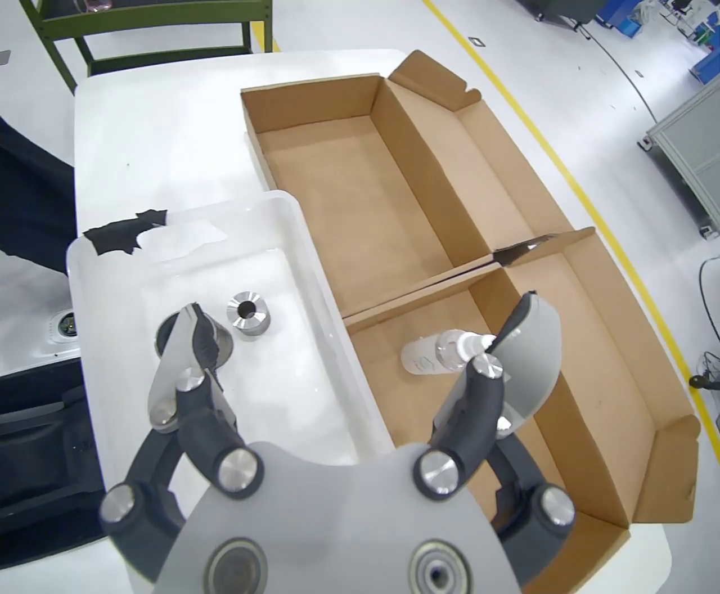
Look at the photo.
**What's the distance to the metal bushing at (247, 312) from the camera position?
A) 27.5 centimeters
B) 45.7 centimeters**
A

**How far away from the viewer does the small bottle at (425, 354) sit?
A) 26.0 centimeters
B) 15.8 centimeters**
A

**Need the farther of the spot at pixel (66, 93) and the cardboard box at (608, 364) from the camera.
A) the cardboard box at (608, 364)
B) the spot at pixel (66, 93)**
B

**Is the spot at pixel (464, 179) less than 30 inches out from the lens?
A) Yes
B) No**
A

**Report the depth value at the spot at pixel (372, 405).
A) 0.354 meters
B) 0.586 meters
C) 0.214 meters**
C

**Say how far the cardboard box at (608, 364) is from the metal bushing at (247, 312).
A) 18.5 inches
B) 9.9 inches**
A

